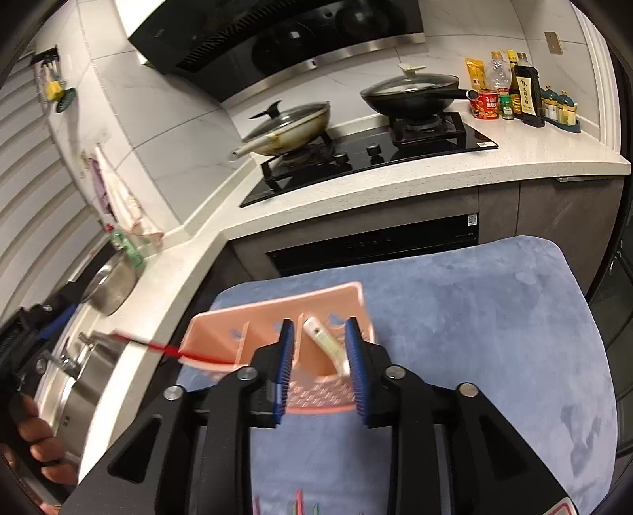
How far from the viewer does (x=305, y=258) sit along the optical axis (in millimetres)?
691

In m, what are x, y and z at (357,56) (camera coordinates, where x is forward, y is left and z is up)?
(0.688, -0.152, 0.817)

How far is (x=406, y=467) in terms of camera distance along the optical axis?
0.134 feet

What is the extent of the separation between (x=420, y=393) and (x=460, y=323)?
254 millimetres

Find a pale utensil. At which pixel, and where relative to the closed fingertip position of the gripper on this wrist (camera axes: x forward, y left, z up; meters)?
[325, 340], offset (0.095, -0.006, -0.033)

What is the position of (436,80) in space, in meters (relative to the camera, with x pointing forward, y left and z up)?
(0.481, -0.333, 0.524)

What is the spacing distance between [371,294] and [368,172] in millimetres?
332

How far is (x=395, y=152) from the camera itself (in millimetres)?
585

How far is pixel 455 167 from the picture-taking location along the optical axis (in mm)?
437

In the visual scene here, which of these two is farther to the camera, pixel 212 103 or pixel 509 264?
pixel 212 103

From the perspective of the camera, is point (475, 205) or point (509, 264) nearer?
point (509, 264)

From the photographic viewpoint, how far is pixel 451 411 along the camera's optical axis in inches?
2.43

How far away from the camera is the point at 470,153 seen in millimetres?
457

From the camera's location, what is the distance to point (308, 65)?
2.289 feet

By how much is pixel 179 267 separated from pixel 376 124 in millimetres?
887

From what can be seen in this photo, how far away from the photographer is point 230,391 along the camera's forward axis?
6.8 cm

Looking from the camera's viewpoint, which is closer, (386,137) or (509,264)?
(509,264)

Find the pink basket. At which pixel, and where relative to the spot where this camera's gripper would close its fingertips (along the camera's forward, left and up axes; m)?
(222, 323), offset (0.122, 0.107, -0.026)

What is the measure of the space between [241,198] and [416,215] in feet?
1.867
